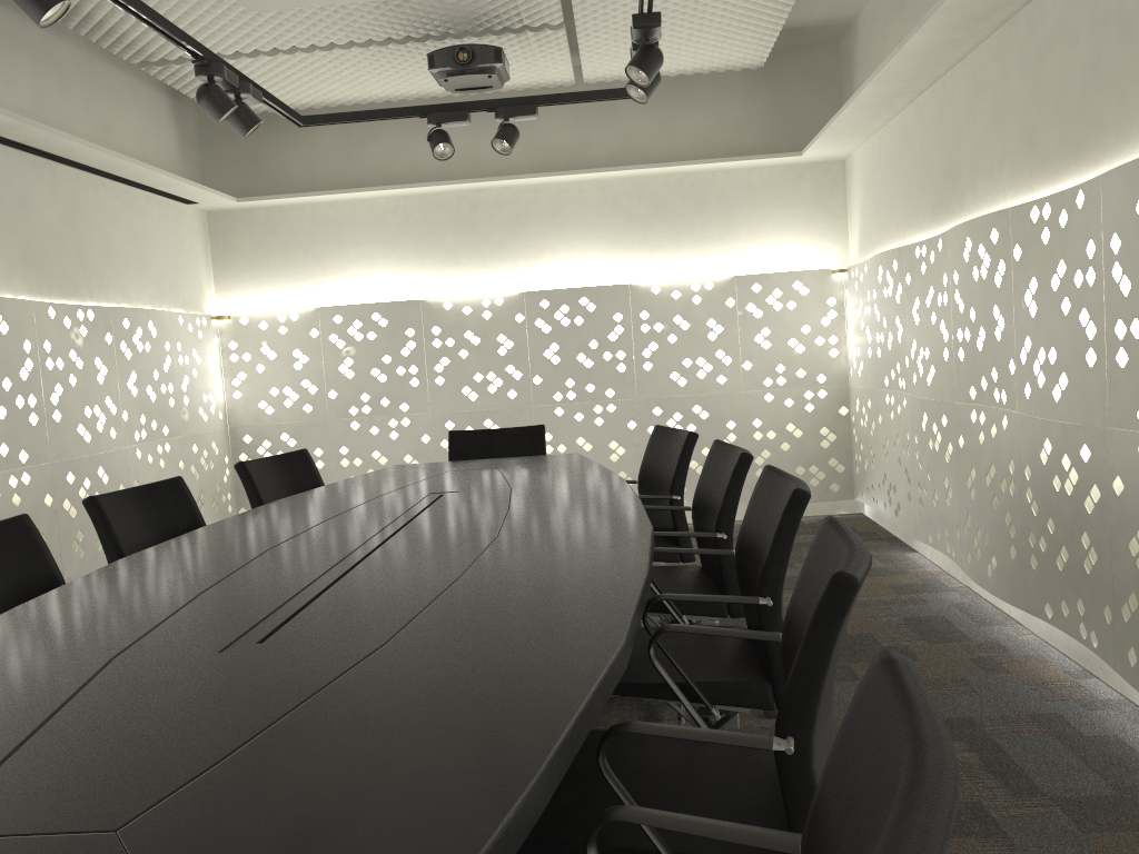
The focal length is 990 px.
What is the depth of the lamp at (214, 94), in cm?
323.8
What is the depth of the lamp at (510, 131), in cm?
405.1
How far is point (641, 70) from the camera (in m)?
3.26
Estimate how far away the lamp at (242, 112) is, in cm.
346.1
